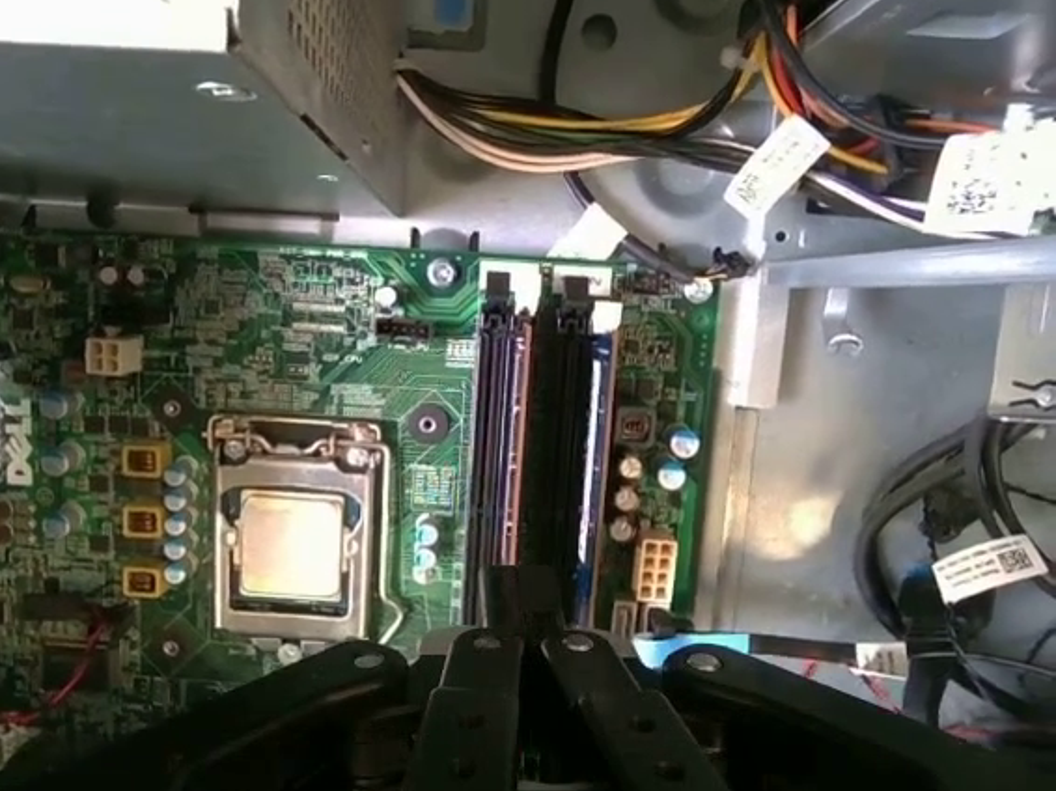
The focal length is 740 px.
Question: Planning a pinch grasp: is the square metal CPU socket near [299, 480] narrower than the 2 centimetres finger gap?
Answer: no

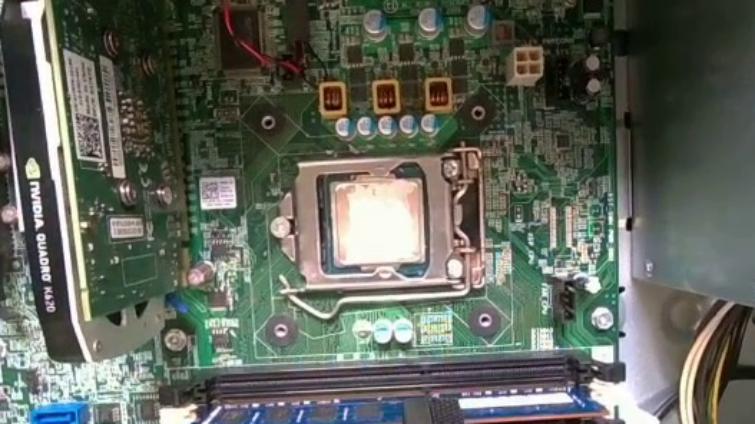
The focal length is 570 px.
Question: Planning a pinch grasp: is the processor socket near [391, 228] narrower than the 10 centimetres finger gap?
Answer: yes

